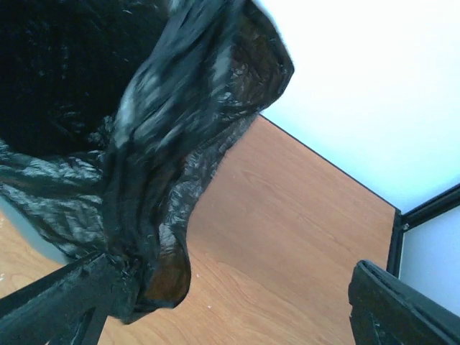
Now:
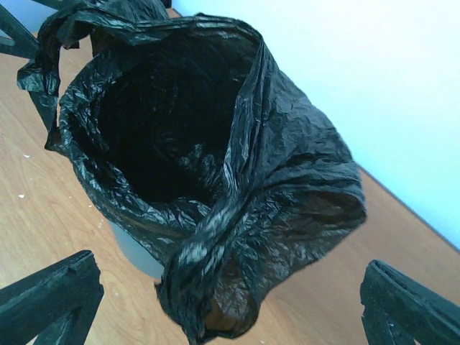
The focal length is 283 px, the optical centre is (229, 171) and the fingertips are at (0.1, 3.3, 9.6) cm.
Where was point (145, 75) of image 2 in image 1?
[18, 28]
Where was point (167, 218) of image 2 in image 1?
[58, 168]
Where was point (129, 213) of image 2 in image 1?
[5, 171]
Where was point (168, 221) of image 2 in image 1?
[59, 170]
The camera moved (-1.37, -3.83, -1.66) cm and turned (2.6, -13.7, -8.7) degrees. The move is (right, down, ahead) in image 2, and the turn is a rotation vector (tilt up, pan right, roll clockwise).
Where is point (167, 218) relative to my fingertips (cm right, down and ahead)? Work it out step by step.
In image 1: (58, 168)
Lens distortion: small
Corrected for the turn = (58, 168) rotated by (-2.6, 13.7, 8.7) degrees = (141, 162)
Shift in y = 162 - 218 = -56 px
Pixels from centre = 162 - 171 = -9 px
Depth = (focal length × move down - pixels from centre × move ahead) / shift = (283 × (-3.83) - (-9) × (-1.66)) / (-56) = (-1083.89 - 14.94) / (-56) = -1098.83 / (-56) = 19.6 cm
Right of the camera = (x - centre x) × depth / focal length = (167 - 229) × 19.6 / 283 = -4.3 cm
Down from the camera = (y - centre y) × depth / focal length = (218 - 171) × 19.6 / 283 = 3.3 cm
Offset = (right, down, depth) - fingertips = (-4.3, 3.3, 19.6) - (0.1, 3.3, 9.6) = (-4.4, 0.0, 10.0) cm
Would closing now pinch that exact spot? no
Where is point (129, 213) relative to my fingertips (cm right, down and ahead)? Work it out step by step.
In image 1: (5, 171)
Lens distortion: small
Corrected for the turn = (5, 171) rotated by (-2.6, 13.7, 8.7) degrees = (100, 158)
Shift in y = 158 - 213 = -55 px
Pixels from centre = 158 - 171 = -13 px
Depth = (focal length × move down - pixels from centre × move ahead) / shift = (283 × (-3.83) - (-13) × (-1.66)) / (-55) = (-1083.89 - 21.58) / (-55) = -1105.47 / (-55) = 20.1 cm
Right of the camera = (x - centre x) × depth / focal length = (129 - 229) × 20.1 / 283 = -7.1 cm
Down from the camera = (y - centre y) × depth / focal length = (213 - 171) × 20.1 / 283 = 3.0 cm
Offset = (right, down, depth) - fingertips = (-7.1, 3.0, 20.1) - (0.1, 3.3, 9.6) = (-7.2, -0.3, 10.5) cm
Would closing now pinch that exact spot? no
